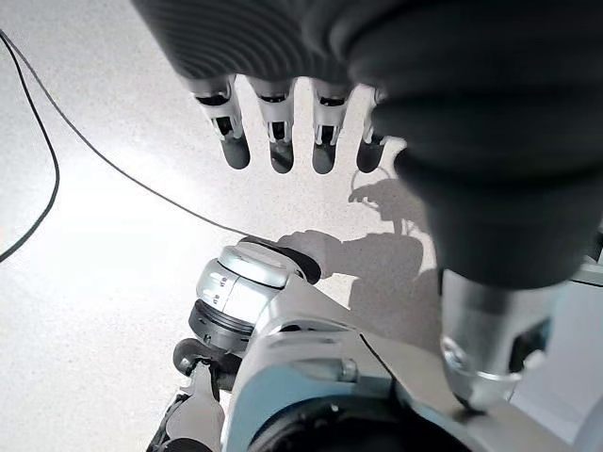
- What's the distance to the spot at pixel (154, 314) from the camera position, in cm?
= 56.2
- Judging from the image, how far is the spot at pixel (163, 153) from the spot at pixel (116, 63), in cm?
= 16.8
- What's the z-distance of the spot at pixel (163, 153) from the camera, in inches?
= 21.8
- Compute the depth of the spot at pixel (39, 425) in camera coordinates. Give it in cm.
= 54.4
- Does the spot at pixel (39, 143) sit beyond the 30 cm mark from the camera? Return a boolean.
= True
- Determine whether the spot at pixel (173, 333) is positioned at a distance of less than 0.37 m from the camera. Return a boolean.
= False
